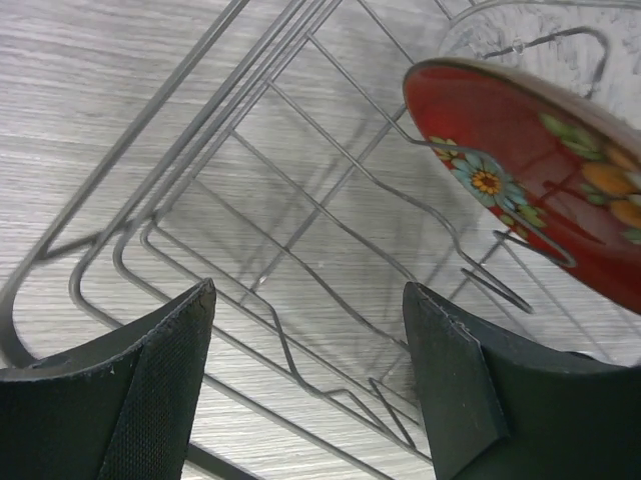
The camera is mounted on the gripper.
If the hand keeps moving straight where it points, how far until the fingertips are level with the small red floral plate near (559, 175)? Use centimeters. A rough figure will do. Approx. 2 centimeters.
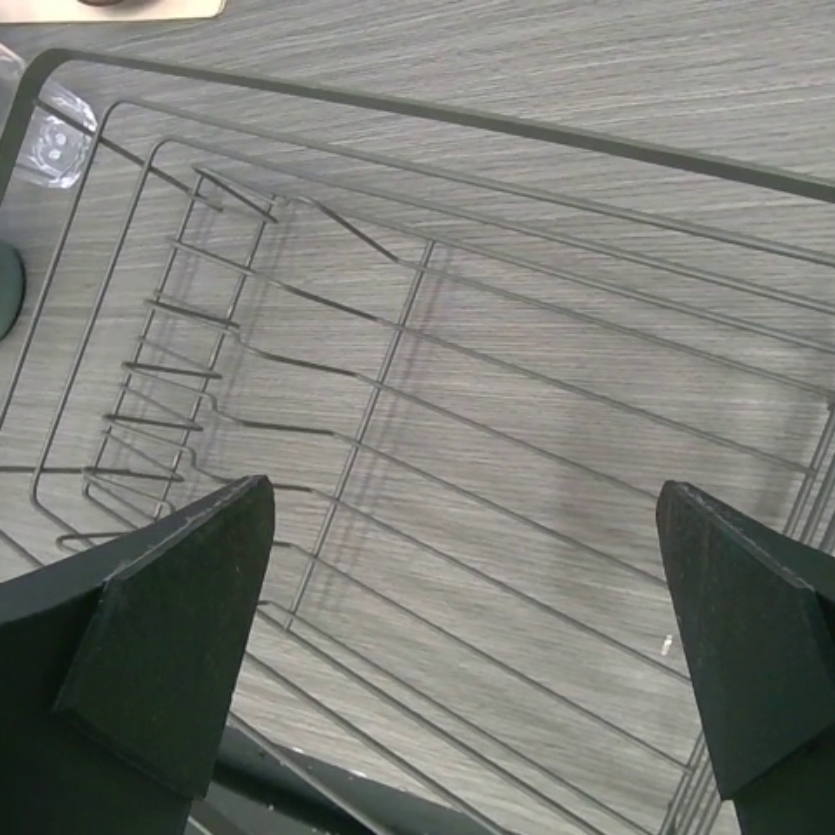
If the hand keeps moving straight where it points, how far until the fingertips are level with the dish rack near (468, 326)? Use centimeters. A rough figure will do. Approx. 17 centimeters.
